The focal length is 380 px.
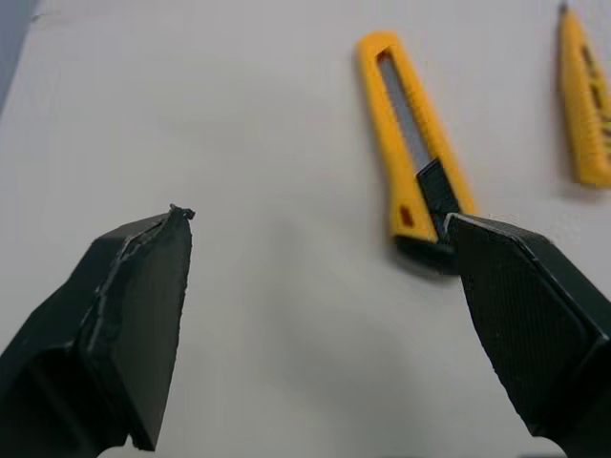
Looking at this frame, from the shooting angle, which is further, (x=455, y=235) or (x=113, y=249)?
(x=455, y=235)

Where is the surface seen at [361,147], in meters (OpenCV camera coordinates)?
(0.029, -0.041, 0.186)

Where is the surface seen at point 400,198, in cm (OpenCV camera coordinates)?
(4.2, -1.3, 16.1)

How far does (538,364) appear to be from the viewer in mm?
65

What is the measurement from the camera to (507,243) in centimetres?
7.2

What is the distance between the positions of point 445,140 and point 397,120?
0.087ft

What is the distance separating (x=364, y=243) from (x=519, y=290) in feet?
0.297

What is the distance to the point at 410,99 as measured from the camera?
191 mm

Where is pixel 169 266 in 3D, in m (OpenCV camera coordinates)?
(-0.029, 0.008, 0.080)

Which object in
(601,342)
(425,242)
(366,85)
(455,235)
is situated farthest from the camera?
(366,85)

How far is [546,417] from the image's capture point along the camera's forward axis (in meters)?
0.064

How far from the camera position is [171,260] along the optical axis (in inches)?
3.21

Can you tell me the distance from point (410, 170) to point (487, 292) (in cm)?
9.7

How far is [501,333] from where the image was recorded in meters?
0.075

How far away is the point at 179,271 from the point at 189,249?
11 millimetres

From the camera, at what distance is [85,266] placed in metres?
0.062

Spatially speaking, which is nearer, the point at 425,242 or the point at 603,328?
the point at 603,328

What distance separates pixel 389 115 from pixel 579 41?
0.378ft

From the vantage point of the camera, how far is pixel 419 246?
14.8 centimetres

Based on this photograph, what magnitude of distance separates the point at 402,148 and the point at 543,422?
0.133 meters

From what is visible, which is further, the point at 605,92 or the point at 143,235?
the point at 605,92

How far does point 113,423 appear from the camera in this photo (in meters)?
0.060

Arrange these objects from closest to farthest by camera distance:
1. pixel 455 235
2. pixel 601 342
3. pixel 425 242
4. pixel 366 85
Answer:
pixel 601 342
pixel 455 235
pixel 425 242
pixel 366 85
